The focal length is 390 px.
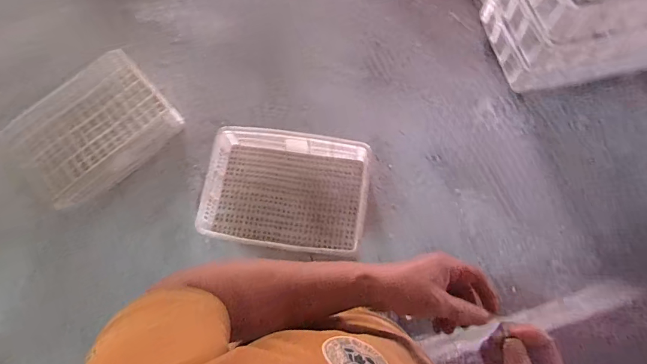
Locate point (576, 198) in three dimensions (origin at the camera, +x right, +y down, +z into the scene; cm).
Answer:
(96.5, 6.3, 148.4)

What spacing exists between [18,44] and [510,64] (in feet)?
7.922

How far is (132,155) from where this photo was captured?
4.780ft

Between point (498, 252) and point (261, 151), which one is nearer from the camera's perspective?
point (498, 252)

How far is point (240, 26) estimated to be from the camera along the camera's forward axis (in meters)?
1.735

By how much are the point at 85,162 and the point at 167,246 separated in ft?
1.386

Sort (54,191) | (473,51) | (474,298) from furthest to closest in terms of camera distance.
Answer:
(473,51) → (54,191) → (474,298)

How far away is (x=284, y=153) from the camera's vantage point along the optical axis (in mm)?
1539

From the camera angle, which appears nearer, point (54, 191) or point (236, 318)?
point (236, 318)

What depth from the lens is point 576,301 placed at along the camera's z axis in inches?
50.71

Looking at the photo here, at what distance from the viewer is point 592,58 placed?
1.315 meters

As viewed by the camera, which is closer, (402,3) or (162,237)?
(162,237)

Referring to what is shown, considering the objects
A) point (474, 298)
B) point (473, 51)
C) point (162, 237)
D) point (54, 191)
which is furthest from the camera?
point (473, 51)

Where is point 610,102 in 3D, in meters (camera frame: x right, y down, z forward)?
(1.126, -0.314, 1.530)

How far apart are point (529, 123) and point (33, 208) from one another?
188.7 centimetres

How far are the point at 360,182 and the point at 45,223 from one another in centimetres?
114.9

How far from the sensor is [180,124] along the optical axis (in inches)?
59.79

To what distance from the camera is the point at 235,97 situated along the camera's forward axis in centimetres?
160.1

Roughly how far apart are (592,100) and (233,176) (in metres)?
1.428

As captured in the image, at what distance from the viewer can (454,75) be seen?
64.26 inches

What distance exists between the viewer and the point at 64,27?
2138mm

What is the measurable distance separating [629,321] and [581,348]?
161 millimetres

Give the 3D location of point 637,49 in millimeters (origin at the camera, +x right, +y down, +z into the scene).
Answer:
(1063, -450, 1319)
